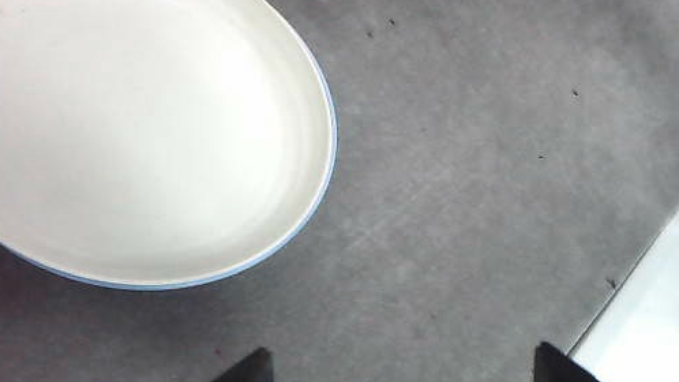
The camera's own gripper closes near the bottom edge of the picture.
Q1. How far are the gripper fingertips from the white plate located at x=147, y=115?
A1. 25.8 centimetres from the fingertips.

